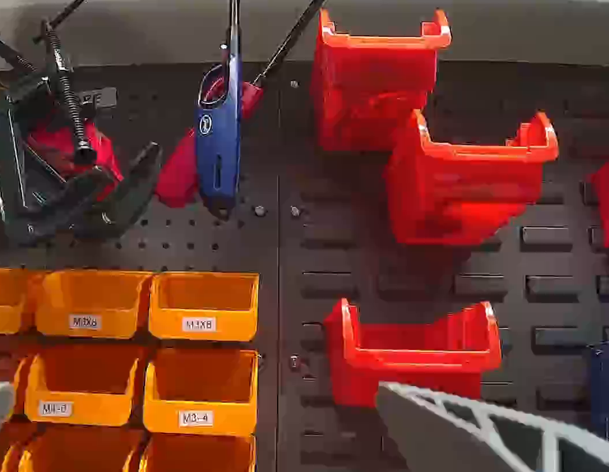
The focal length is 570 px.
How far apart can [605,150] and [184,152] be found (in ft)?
1.488

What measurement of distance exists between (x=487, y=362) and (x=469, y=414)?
31.1 cm

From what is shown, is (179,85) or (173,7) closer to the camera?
(179,85)

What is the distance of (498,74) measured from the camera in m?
0.653

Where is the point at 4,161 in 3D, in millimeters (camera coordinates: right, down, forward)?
(-249, -64, 437)

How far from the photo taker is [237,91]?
480 mm

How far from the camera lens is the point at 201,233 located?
1.868ft

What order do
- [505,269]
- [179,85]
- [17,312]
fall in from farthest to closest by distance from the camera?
[179,85], [505,269], [17,312]

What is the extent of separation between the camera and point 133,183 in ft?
1.426

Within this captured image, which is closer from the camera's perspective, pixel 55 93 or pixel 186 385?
pixel 55 93

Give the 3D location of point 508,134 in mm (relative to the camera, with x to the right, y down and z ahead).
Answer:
(220, -108, 624)

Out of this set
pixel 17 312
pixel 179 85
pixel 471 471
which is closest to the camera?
pixel 471 471

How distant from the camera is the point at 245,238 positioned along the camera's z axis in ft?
1.871

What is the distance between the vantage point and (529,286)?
0.573 meters

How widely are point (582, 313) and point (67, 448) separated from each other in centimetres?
50.0

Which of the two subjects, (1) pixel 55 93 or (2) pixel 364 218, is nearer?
(1) pixel 55 93

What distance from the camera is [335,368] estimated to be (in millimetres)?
463

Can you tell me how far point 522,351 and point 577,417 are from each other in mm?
78

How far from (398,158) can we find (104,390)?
33.5cm

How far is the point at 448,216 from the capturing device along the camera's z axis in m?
0.481

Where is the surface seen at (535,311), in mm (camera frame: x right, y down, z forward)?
(225, 72, 566)

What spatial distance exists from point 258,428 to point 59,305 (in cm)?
21.4

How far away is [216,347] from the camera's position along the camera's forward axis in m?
0.503
